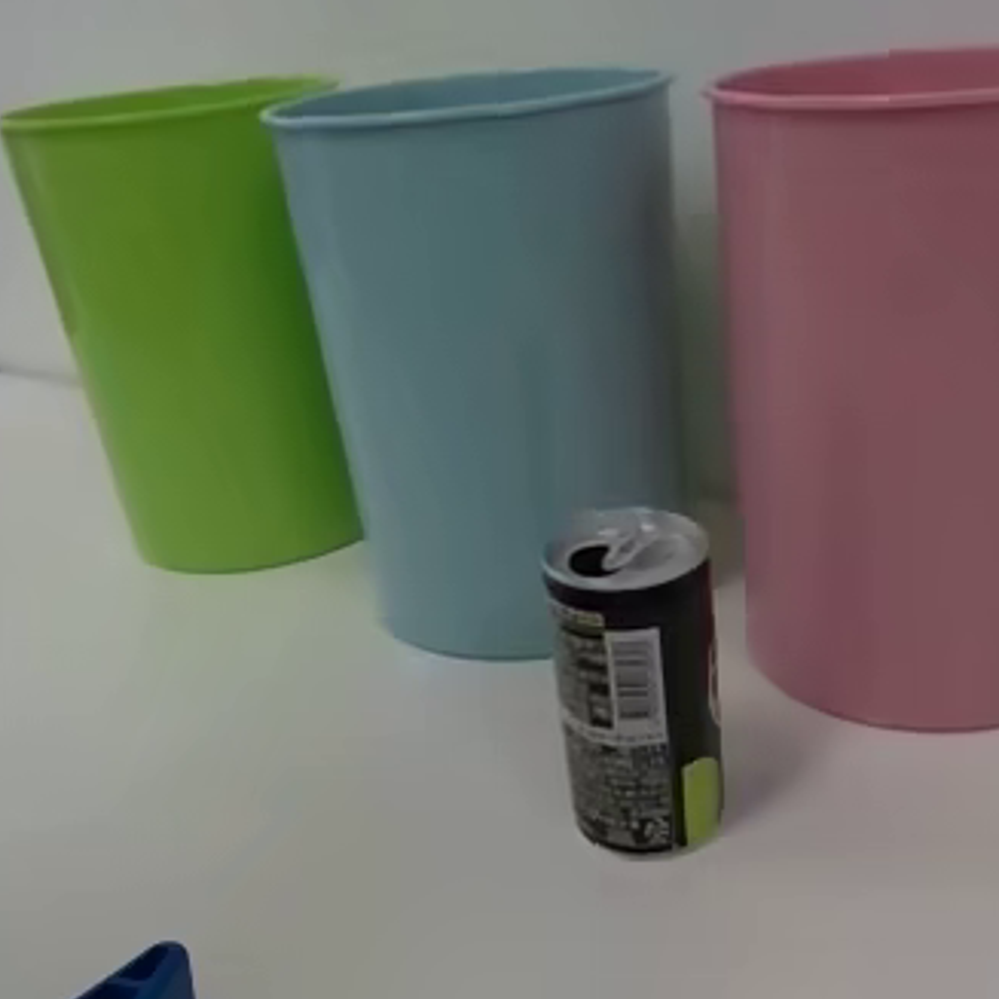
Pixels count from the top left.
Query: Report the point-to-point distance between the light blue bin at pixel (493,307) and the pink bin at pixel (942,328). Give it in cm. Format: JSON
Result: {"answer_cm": 16.5}
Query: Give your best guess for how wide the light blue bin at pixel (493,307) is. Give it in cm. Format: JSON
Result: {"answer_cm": 14.1}
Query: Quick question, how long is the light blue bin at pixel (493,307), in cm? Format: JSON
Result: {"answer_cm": 26.4}
